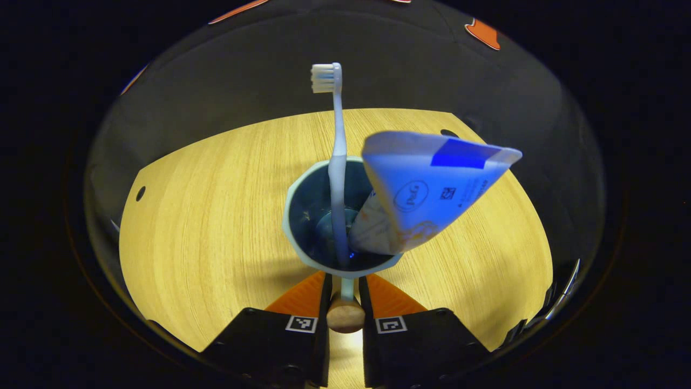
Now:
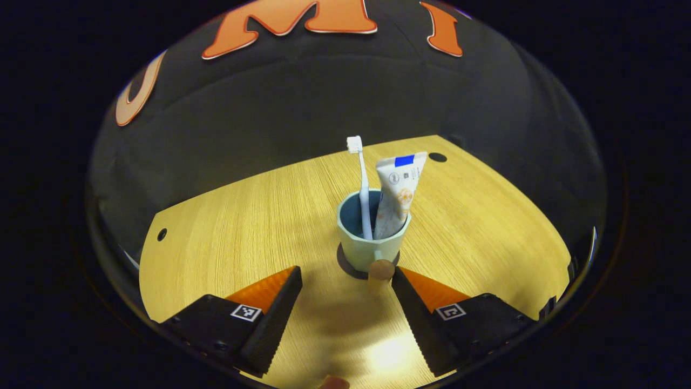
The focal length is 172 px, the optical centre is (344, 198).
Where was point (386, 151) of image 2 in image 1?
[394, 117]
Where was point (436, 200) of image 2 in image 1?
hidden
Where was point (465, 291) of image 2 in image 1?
[452, 297]
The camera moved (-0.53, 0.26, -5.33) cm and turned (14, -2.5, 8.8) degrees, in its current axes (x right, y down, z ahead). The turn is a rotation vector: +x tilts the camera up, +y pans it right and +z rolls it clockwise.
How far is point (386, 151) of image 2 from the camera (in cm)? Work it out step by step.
In image 1: (394, 117)
Lens distortion: too large to triangulate
Estimated depth ≈ 41.1 cm
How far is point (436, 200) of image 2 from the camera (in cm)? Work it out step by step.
In image 1: hidden, so can't triangulate
Estimated depth ≈ 28.3 cm
